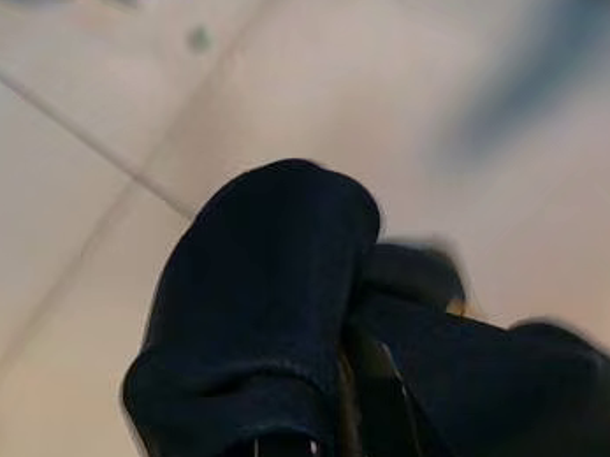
How far would I have to move to get from the surface at [150, 115] to the surface at [456, 69] in a straight line? A rough figure will do.
=> approximately 380 millimetres
Let me know the depth of the surface at [64, 30]. A rough figure will do.
=> approximately 999 millimetres
Give me the depth of the surface at [78, 99]. A rough figure will do.
=> approximately 954 millimetres
Please compute the straight-line distance between the surface at [71, 74] and the surface at [78, 99]. A rough figure will do.
=> approximately 43 millimetres
Tell me the distance from the camera to the surface at [456, 69]. A rough figure will do.
=> approximately 808 millimetres
